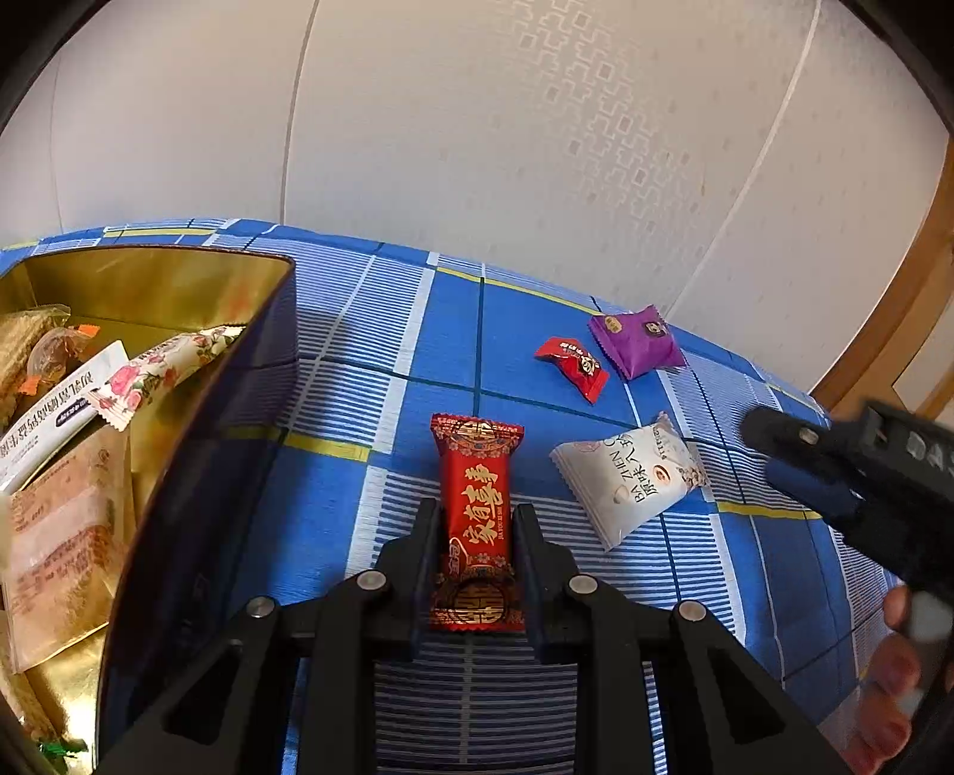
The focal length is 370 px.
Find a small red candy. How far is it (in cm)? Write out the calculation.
Pixel: (573, 367)
Endpoints: (547, 340), (603, 388)
Apparent span = sqrt((603 - 547)**2 + (388 - 340)**2) = 74 px
Actual span ~ 4.2 cm
Depth = focal length * actual span / apparent span = 370 * 4.2 / 74 = 21.0 cm
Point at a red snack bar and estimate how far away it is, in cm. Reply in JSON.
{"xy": [477, 477], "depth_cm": 12.1}
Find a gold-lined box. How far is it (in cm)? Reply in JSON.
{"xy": [179, 281], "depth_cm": 12.7}
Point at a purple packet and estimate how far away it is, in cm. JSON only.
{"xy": [638, 343], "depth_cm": 21.4}
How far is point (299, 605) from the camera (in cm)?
7.1
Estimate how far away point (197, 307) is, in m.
0.139
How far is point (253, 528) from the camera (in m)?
0.106
